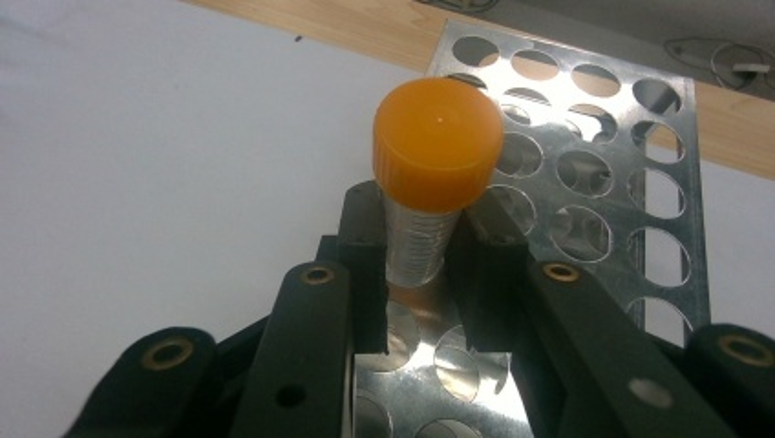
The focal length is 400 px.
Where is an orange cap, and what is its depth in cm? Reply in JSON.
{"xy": [437, 119], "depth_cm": 5.5}
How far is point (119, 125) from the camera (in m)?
0.22
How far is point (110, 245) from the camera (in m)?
0.19
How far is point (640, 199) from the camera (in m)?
0.13
